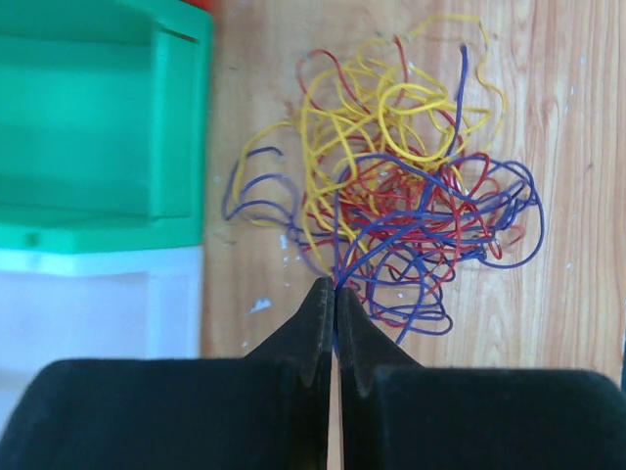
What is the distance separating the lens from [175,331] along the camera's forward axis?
0.232 m

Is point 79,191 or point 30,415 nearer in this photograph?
point 30,415

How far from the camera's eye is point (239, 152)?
25.6 centimetres

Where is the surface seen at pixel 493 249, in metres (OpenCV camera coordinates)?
(0.109, 0.008, 0.248)

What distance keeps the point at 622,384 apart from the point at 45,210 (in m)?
0.369

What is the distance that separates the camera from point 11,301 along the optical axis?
0.279 meters

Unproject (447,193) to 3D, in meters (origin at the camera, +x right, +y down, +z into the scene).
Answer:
(0.077, -0.024, 0.239)

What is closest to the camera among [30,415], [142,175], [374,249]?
[30,415]

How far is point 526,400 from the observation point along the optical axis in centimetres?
3.2

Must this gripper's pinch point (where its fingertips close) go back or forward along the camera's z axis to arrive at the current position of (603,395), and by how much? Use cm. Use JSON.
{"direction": "back", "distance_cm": 11.7}

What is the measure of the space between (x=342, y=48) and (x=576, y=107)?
0.139m

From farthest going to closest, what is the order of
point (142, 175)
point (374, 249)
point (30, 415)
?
point (142, 175), point (374, 249), point (30, 415)

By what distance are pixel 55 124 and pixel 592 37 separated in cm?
31.8

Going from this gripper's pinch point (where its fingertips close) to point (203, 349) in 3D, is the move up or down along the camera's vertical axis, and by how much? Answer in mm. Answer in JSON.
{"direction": "down", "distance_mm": 53}

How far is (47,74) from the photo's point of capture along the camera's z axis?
0.259 m

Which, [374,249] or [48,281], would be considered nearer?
[374,249]

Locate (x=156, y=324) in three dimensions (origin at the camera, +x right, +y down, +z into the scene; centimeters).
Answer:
(-8.2, 4.7, 22.6)

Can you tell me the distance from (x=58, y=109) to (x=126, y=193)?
0.064 m

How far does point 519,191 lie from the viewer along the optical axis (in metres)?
0.242

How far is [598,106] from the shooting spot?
23.3 cm

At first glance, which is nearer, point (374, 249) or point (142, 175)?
point (374, 249)

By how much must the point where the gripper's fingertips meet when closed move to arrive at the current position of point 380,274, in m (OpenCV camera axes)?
(0.033, 0.004, 0.105)

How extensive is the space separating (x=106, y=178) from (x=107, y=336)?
100 millimetres

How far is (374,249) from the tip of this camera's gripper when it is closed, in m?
0.095

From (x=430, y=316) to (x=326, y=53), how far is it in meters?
0.169

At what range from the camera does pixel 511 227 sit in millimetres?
246

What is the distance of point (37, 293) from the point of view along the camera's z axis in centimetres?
27.7
